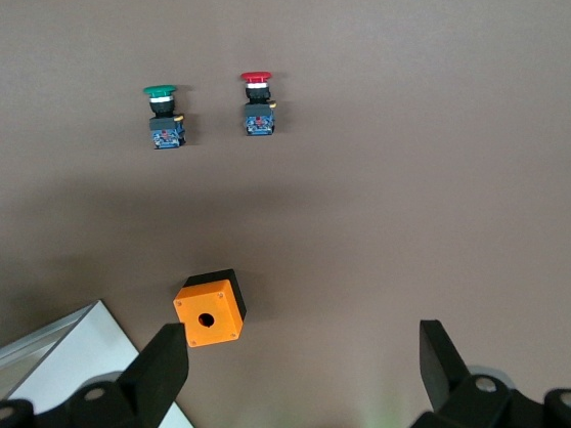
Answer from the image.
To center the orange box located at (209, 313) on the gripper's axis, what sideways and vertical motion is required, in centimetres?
The gripper should go 15cm to the left and 16cm down.
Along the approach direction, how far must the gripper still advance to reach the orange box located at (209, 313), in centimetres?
About 36cm, forward only.
